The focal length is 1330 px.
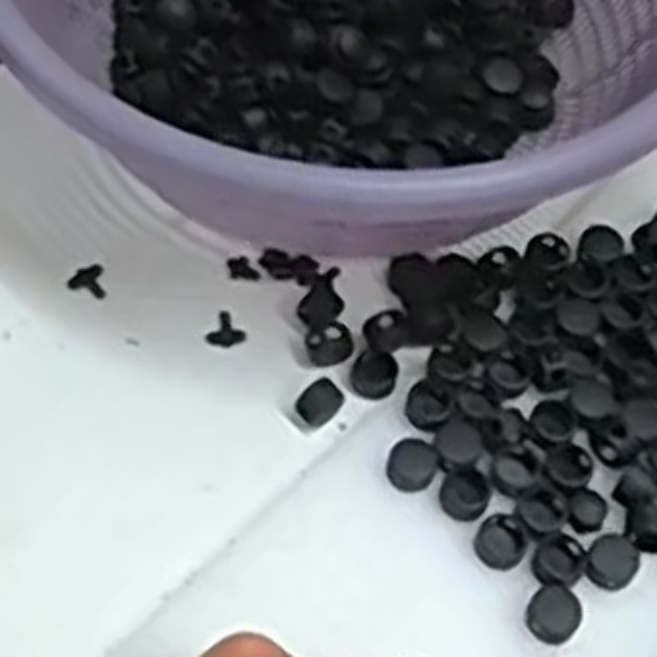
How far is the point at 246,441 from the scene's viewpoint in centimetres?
48.1

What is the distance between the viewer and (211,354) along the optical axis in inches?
19.72

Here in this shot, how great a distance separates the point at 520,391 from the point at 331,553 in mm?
91

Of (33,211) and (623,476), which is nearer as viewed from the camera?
(623,476)

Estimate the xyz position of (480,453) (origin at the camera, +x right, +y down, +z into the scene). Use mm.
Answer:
(53, 43, 468)

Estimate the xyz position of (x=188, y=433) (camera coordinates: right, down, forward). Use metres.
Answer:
(-0.051, 0.038, 0.483)

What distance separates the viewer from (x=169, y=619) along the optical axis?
44.5 centimetres

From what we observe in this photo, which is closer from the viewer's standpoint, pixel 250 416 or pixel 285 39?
pixel 250 416

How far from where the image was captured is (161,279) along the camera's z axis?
1.696 ft

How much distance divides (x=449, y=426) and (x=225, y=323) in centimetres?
9.7

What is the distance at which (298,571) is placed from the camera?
0.454 m

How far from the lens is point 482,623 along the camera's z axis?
0.445 meters

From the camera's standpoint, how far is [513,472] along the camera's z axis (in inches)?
18.29

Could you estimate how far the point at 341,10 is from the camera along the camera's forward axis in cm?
54.4

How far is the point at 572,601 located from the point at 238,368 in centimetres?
14.7

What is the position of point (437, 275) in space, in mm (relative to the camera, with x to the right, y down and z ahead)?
(42, -21, 511)

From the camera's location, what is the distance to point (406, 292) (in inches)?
20.03

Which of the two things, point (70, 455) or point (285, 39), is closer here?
point (70, 455)

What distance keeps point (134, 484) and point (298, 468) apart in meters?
0.058

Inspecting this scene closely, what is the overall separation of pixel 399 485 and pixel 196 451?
0.241 ft
